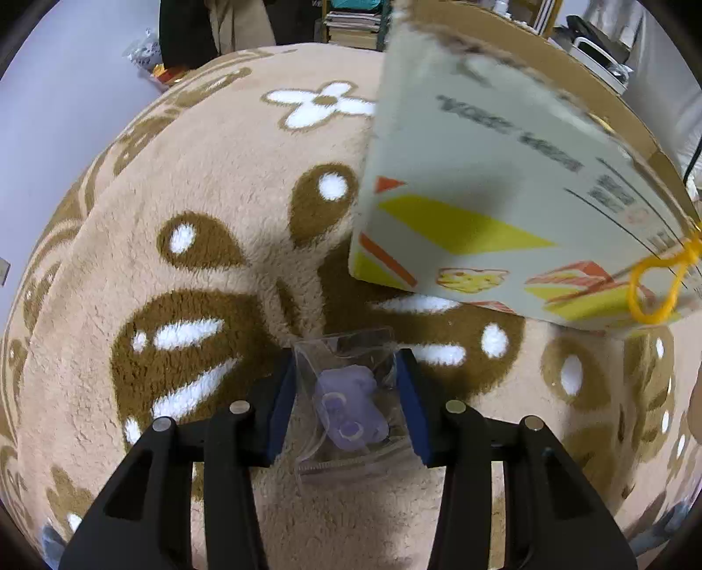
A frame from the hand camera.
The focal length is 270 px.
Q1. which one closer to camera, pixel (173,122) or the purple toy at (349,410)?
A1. The purple toy at (349,410).

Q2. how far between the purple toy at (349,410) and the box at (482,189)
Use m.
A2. Around 0.10 m.

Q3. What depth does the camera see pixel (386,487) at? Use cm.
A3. Around 11 cm.

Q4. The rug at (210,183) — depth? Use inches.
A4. Around 6 in.

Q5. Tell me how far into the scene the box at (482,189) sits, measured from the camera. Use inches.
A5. Around 2 in.

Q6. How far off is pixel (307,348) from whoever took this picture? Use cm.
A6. Around 12 cm.

